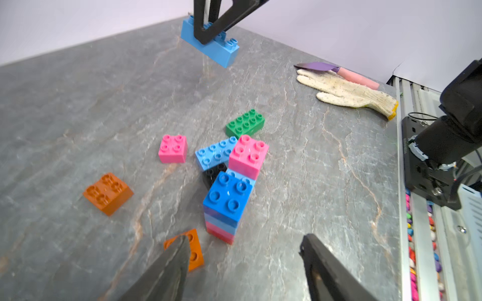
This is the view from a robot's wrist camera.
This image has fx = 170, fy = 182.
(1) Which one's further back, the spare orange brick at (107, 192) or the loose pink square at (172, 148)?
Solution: loose pink square
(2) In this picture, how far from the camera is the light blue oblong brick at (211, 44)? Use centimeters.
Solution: 18
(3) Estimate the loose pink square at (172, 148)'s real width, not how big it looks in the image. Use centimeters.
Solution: 4
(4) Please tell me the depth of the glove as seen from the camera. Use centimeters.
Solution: 41
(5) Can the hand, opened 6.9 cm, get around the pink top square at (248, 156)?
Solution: yep
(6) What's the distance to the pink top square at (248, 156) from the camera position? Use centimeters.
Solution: 17
